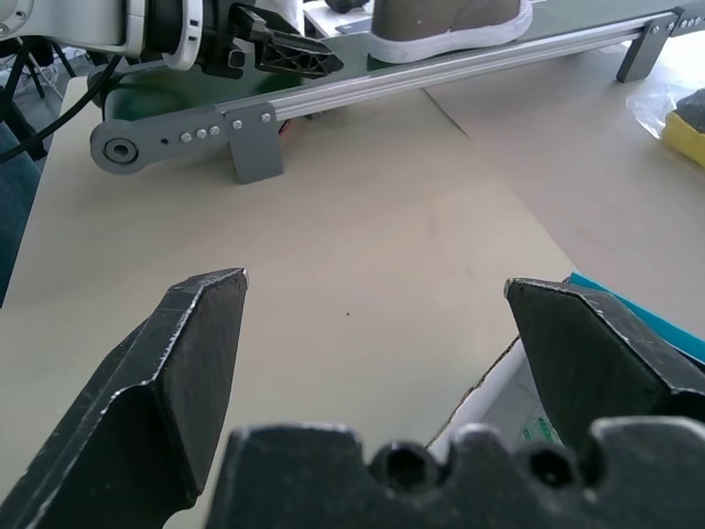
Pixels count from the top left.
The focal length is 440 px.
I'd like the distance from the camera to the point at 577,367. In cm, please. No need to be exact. 8 cm
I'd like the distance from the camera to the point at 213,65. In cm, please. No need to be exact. 30 cm
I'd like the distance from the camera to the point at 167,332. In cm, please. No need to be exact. 7 cm
